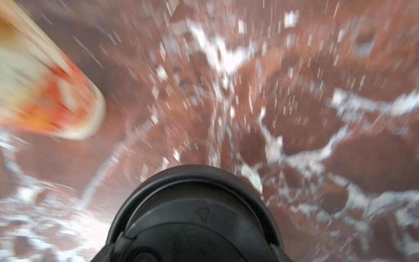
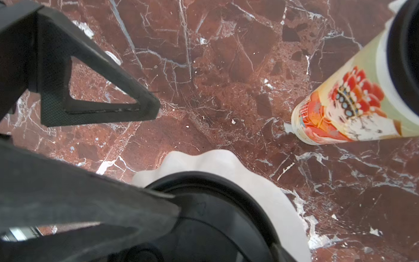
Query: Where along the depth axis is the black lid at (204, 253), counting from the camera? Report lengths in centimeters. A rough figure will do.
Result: ~8 centimetres
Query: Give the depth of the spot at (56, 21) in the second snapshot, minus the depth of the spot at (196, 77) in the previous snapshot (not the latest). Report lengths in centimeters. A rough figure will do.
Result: -11 centimetres
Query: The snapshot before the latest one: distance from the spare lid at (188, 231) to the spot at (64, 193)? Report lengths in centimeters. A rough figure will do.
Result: ~18 centimetres
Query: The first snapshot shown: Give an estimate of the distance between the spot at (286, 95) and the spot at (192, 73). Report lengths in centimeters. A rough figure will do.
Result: ~10 centimetres
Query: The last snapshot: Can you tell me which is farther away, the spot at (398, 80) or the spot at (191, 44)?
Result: the spot at (191, 44)
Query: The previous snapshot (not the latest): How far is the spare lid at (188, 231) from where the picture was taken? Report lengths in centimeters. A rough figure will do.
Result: ~7 centimetres
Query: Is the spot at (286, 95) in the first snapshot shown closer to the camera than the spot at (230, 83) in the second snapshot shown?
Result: yes
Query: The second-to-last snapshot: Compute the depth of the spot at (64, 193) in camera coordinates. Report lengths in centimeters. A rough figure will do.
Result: ~18 centimetres
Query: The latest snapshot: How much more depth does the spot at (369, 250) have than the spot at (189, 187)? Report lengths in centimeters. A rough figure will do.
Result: ~17 centimetres
